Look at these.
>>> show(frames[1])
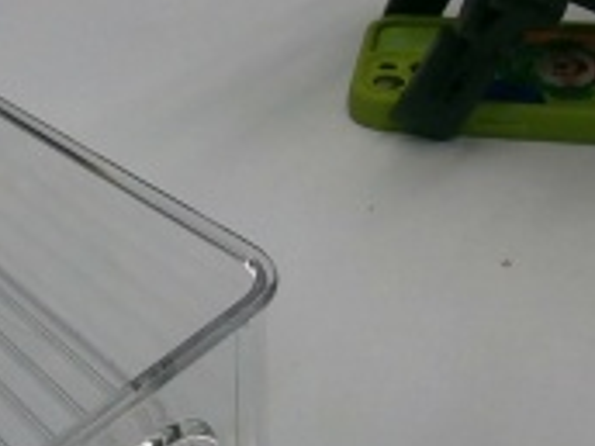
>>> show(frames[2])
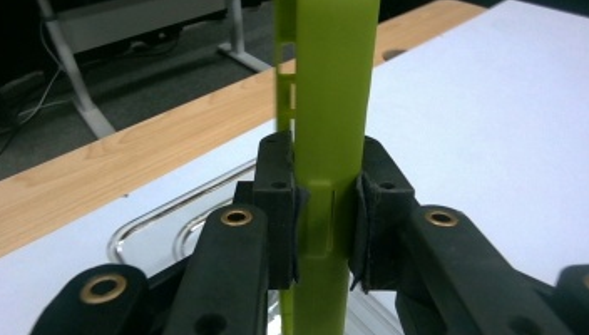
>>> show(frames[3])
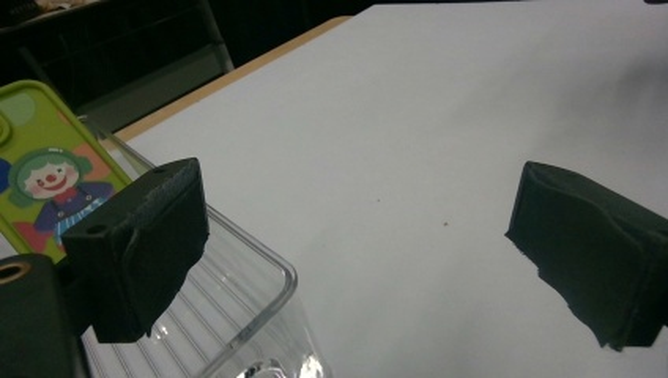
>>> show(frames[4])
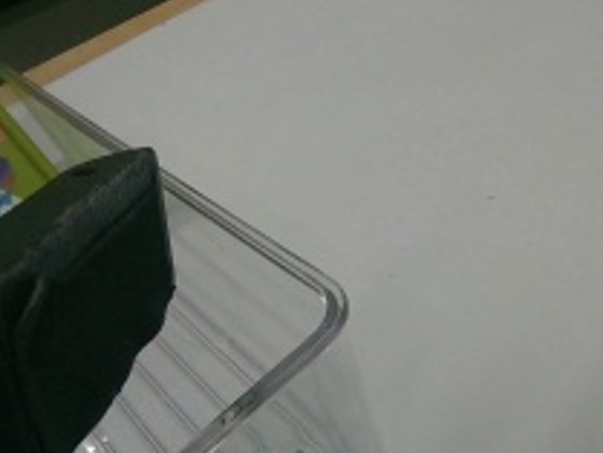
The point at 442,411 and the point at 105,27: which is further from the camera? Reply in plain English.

Probably the point at 105,27.

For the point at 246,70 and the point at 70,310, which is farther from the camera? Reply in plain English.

The point at 246,70, it's more distant.

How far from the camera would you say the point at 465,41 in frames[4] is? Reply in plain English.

It's 0.32 m away.

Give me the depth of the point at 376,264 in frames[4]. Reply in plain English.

0.22 m from the camera.

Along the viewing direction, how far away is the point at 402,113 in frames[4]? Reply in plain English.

Roughly 0.29 m.

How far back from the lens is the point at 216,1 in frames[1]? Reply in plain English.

The point at 216,1 in frames[1] sits about 0.40 m away.

